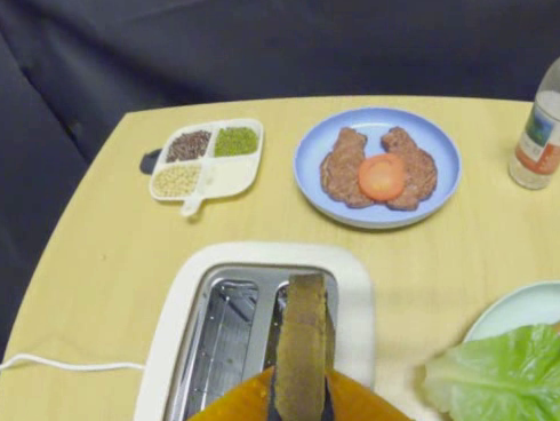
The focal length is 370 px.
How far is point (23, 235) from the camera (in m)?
0.651
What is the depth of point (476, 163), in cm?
46.2
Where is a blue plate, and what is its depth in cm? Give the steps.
Position in the image: (375, 119)
Endpoints: (294, 168), (460, 168)
Size in the image = 460 - 294 = 166 px
Real size ≈ 21.1 cm
Depth = focal length · real size / size in the image = 370 · 21.1 / 166 = 47.0 cm
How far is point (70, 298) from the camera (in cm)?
38.2
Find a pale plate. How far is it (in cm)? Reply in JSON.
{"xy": [543, 302], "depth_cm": 30.6}
